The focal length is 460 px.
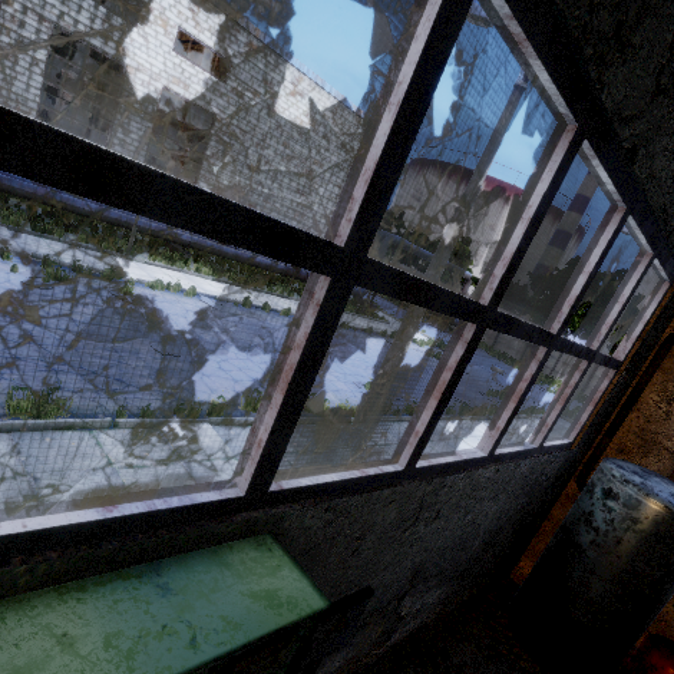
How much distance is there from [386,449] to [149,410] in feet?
17.6

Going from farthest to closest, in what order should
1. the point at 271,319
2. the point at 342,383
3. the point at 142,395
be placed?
the point at 271,319
the point at 342,383
the point at 142,395

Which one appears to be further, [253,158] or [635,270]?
[253,158]

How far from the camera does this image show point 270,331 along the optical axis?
16509 mm

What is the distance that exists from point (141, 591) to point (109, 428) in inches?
243

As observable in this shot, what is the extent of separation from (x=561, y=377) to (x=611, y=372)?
3546cm

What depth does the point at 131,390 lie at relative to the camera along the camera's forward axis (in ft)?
27.9

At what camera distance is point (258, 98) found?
26.1 metres

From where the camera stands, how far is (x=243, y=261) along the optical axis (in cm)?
2421

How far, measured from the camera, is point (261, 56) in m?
25.3

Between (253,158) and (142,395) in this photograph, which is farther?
(253,158)

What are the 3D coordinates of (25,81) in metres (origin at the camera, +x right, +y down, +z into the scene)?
(-12.38, -10.02, 19.72)

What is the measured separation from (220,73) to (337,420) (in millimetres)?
23670

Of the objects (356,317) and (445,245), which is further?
(356,317)

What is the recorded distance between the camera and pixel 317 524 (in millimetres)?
2515

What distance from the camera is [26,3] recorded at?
1896 centimetres

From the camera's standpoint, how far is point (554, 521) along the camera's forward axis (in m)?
6.90

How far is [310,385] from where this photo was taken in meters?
2.04

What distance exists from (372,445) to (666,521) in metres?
6.30

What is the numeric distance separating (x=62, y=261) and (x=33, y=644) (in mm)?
14953

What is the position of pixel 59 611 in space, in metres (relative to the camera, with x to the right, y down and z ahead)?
(-0.91, 0.91, 1.45)

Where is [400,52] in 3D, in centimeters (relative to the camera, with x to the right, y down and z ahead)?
(23, -101, 176)

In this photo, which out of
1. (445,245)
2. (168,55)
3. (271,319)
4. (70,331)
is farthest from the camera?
(168,55)
